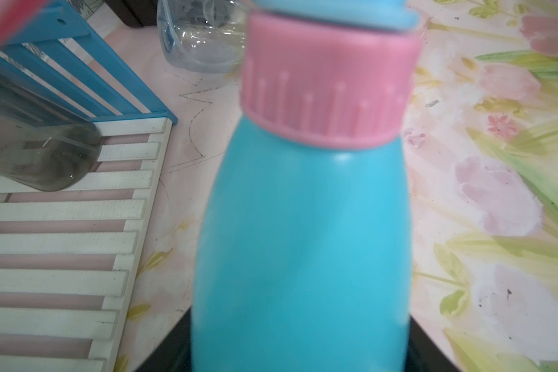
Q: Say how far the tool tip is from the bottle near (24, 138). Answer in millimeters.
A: 278
